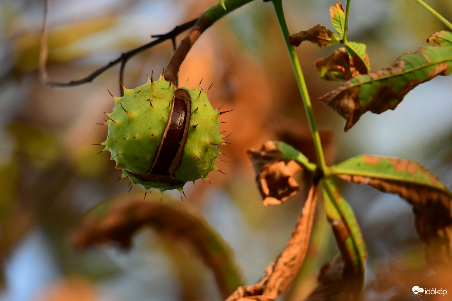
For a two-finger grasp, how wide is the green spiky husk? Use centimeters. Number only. 4.7
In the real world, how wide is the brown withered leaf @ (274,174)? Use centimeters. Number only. 2.2
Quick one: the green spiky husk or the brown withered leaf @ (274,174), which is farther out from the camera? brown withered leaf
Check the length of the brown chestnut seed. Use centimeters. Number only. 3.5
